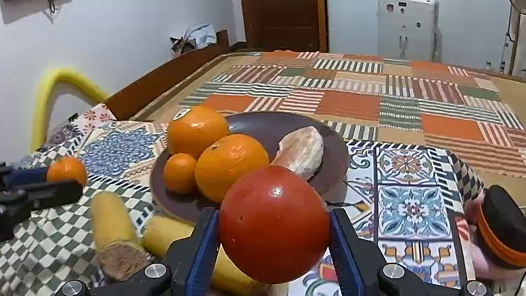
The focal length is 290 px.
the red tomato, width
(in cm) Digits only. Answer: 4.6
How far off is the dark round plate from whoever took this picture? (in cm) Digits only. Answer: 34.7
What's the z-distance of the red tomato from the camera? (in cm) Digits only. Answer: 10.2
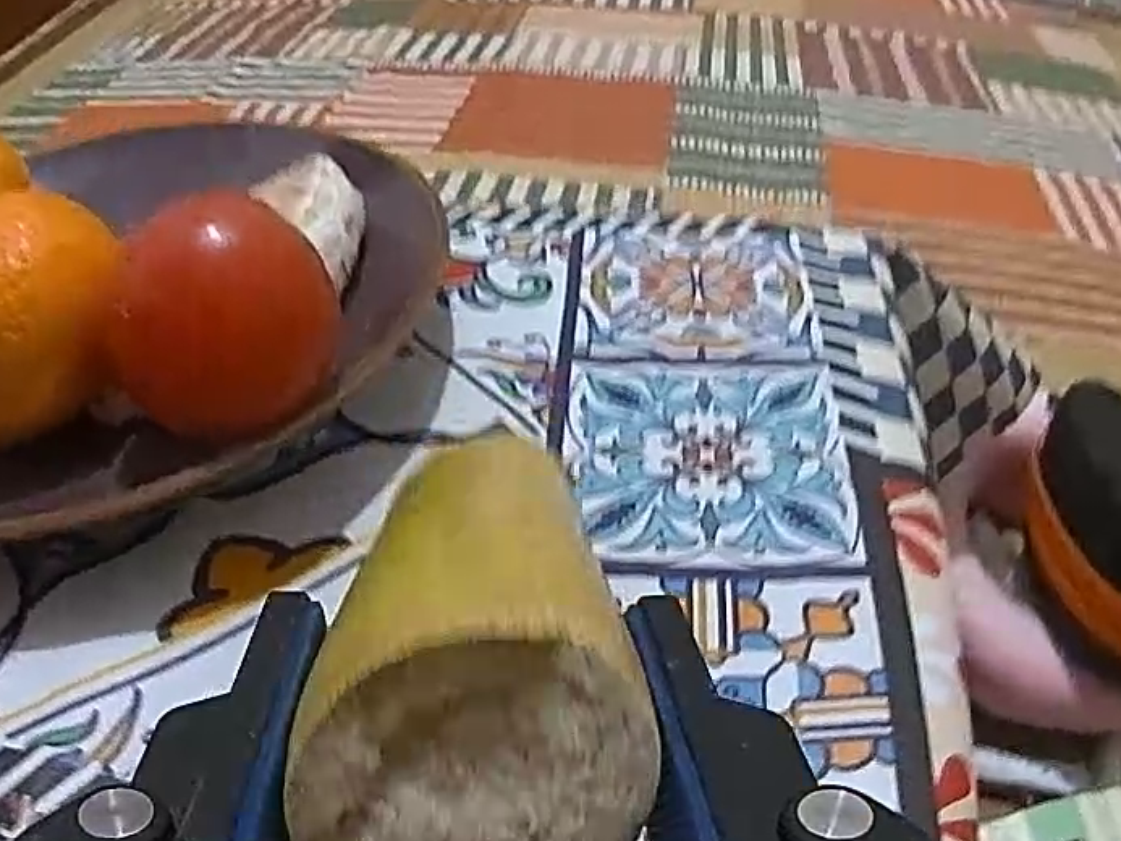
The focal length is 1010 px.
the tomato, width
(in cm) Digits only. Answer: 4.4
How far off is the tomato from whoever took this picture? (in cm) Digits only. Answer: 18.0
